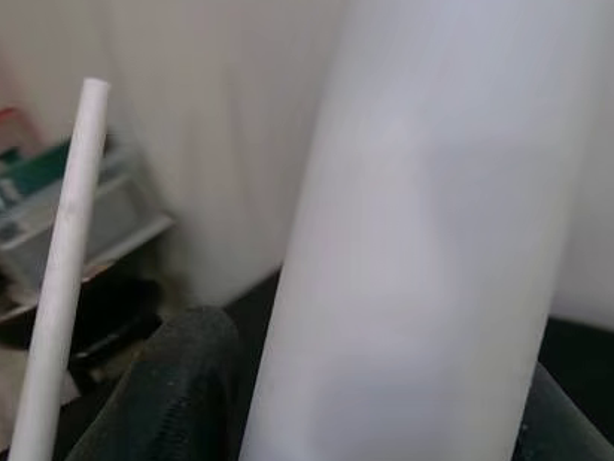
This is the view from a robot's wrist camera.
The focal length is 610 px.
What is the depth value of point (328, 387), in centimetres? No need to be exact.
6 cm
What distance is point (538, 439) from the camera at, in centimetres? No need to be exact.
7 cm
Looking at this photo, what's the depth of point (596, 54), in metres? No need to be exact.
0.06 m
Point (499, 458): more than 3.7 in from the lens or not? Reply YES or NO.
NO
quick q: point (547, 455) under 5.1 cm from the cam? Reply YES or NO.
NO
